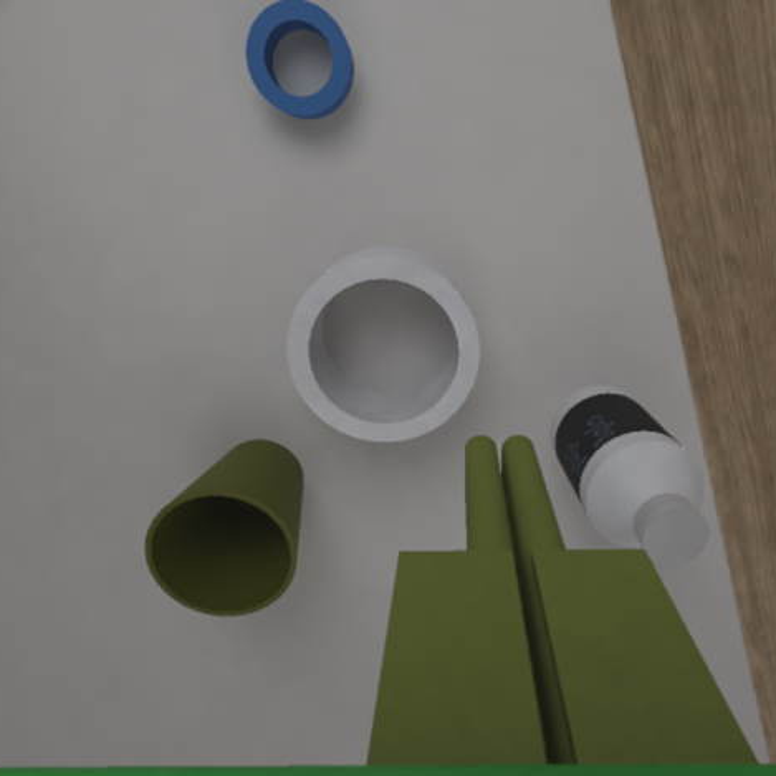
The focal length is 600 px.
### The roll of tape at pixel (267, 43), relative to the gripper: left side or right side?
Left, judging by the image.

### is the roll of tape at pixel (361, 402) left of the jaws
yep

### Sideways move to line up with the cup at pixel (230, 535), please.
Looks like 14.3 cm left.

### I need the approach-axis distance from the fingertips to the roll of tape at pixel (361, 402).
That'd be 18.7 cm.

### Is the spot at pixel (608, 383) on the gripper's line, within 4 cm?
nope

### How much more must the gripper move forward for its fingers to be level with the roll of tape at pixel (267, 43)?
The roll of tape at pixel (267, 43) is 19.1 cm ahead.

